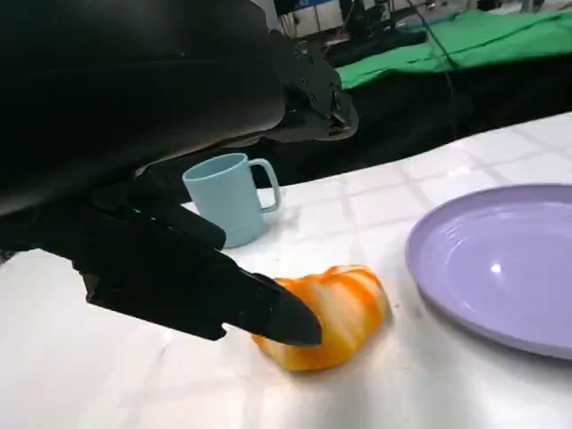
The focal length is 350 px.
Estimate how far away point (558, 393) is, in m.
0.191
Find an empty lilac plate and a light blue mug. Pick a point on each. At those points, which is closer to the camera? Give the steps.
Empty lilac plate: pixel (500, 264), depth ≈ 28.1 cm
Light blue mug: pixel (231, 197), depth ≈ 39.5 cm
Compare the depths: 28.1 < 39.5
Answer: empty lilac plate
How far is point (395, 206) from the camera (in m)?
0.420
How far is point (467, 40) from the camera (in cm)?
75.7
